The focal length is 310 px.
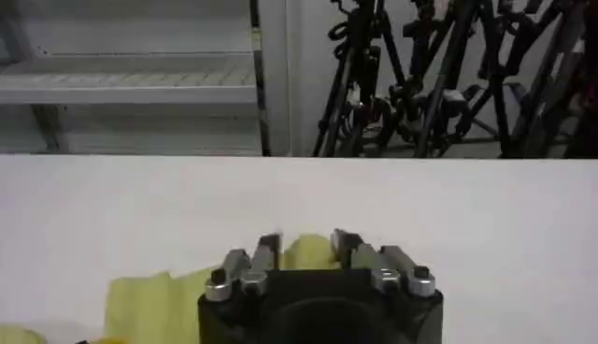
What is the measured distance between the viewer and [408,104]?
0.891 m

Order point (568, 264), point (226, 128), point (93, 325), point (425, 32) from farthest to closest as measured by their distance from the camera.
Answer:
point (226, 128), point (425, 32), point (568, 264), point (93, 325)

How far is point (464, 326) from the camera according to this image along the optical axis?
0.178 m

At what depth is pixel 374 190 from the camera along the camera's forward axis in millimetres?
291

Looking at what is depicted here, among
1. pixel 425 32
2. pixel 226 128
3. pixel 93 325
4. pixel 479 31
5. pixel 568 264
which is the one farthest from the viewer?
pixel 226 128

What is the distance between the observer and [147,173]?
1.071 feet

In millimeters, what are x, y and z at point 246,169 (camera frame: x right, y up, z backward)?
(-60, 9, -328)

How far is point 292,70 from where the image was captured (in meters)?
1.178

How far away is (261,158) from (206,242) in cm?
13.2

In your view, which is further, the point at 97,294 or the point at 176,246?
the point at 176,246

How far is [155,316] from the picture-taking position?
18.8 cm

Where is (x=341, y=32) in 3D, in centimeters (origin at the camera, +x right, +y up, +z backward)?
(11.6, 43.6, -92.5)

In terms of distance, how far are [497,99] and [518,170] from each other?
2.450 feet

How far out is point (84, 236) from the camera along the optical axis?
24.8 cm

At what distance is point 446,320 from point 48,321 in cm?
24.0

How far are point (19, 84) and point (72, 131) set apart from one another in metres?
0.416

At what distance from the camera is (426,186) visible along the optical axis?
0.295 m

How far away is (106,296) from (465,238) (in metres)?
0.257

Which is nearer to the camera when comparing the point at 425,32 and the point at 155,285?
the point at 155,285

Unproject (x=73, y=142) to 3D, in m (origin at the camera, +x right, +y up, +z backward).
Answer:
(-0.926, 0.142, -1.235)

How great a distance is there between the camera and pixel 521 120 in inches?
38.11

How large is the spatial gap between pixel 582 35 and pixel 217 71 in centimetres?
100.2
